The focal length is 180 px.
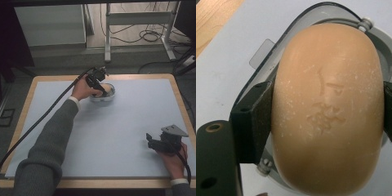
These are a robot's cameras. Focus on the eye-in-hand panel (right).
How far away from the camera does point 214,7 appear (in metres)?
0.219

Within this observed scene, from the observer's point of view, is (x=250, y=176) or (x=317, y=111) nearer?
(x=317, y=111)

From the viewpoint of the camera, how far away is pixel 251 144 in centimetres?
7.7

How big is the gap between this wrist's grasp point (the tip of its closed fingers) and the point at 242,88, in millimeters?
103

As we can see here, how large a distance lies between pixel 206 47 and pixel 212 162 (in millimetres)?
170

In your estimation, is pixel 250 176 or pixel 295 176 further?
pixel 250 176

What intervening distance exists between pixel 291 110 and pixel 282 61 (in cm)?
2.8

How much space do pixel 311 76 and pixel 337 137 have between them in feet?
0.097

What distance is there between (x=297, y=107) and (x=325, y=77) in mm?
18

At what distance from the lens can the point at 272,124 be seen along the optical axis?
9.1 centimetres

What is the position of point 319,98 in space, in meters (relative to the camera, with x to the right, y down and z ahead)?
(0.011, 0.000, 0.076)

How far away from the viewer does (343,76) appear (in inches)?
3.04

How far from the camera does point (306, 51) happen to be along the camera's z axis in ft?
0.280

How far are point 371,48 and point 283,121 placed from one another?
0.189 feet

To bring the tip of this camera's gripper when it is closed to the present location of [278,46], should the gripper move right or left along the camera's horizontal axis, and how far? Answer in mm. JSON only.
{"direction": "left", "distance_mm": 26}

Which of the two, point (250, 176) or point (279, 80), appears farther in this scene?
point (250, 176)

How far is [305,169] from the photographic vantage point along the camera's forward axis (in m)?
0.079

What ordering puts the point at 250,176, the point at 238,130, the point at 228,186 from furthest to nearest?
the point at 250,176 > the point at 238,130 > the point at 228,186

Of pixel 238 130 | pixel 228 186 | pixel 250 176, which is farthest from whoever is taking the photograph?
pixel 250 176

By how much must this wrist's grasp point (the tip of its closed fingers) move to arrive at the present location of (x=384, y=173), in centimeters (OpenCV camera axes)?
(6.3, 7.2, 4.4)

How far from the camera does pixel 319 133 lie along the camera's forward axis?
0.076 m

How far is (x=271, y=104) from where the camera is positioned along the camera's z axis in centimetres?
9.5

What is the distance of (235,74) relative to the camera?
187 mm

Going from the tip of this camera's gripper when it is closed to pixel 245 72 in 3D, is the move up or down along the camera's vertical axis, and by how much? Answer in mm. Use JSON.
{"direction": "up", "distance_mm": 21}

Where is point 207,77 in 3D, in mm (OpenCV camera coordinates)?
(-88, -21, 192)

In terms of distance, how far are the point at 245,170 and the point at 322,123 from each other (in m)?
0.129

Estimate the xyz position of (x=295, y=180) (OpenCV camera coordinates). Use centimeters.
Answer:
(0.1, 3.9, 8.3)
